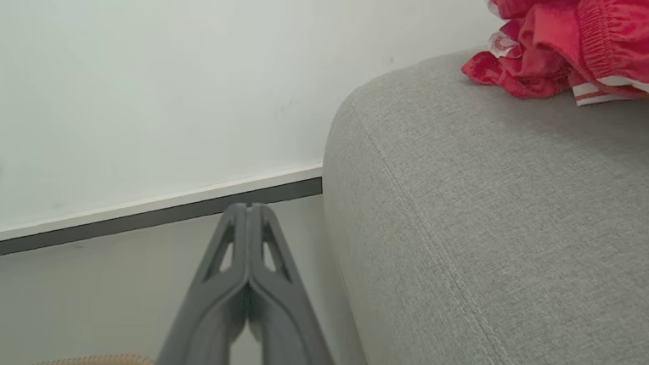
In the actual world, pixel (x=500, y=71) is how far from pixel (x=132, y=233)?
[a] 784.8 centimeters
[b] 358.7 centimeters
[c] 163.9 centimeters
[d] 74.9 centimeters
d
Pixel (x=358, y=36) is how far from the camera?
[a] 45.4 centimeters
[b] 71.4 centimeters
b
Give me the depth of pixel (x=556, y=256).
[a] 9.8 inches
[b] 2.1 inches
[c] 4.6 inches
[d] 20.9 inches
a
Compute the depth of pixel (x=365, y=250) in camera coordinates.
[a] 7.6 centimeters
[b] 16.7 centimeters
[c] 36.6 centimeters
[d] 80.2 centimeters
c
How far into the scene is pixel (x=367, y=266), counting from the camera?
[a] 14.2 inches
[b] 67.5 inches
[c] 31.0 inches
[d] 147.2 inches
a
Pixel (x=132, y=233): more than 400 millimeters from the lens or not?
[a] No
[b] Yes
b
